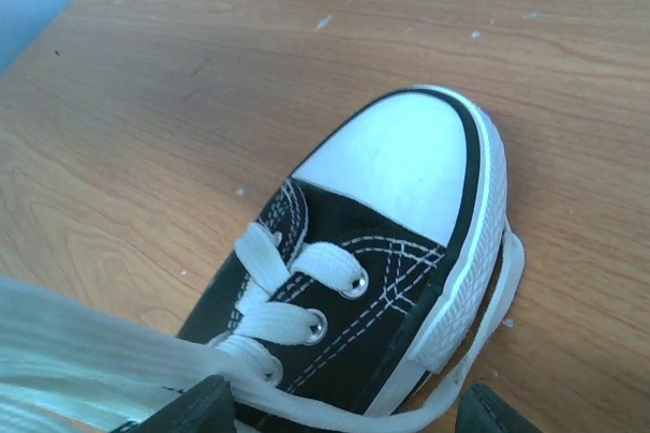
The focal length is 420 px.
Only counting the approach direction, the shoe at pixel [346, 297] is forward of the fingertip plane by 27 millimeters.
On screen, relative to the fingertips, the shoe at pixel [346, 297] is higher.
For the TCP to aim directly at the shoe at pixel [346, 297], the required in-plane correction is 1 millimeter to the left and 12 millimeters up.
